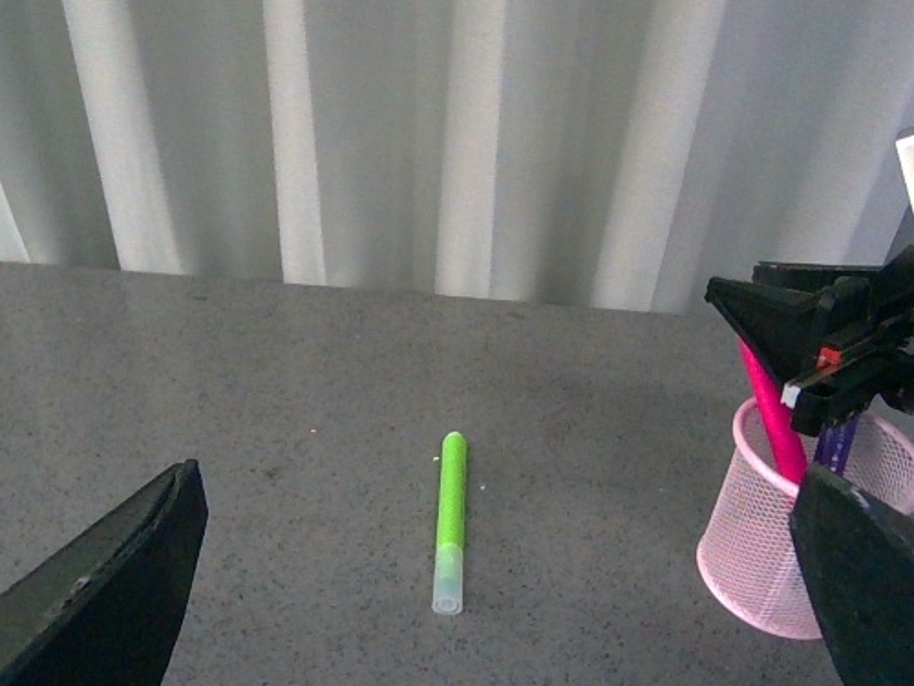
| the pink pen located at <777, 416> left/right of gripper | right |
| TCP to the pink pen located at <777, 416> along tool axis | 18 cm |
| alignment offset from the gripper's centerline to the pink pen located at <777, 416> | right by 15 cm / down by 12 cm |
